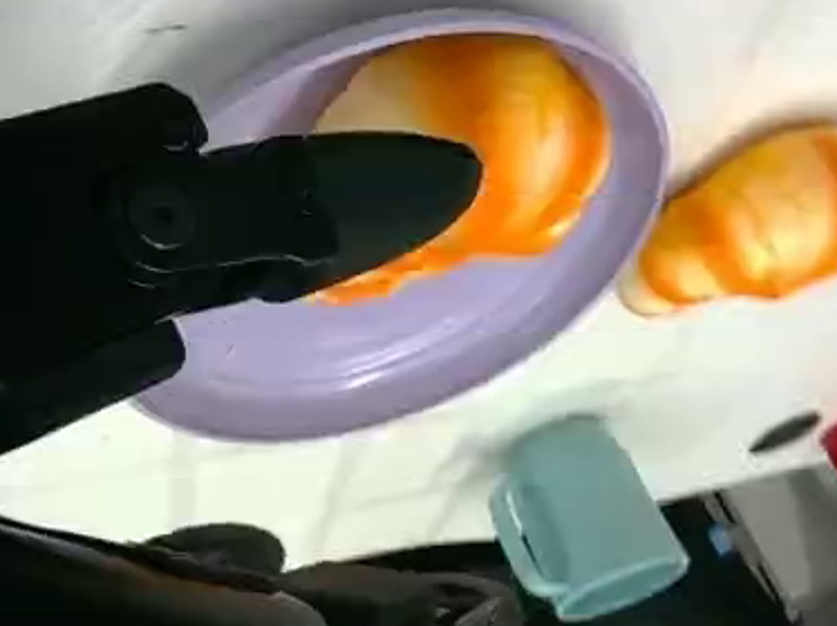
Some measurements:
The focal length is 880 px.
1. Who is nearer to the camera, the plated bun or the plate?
The plated bun
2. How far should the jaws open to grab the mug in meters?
0.087 metres
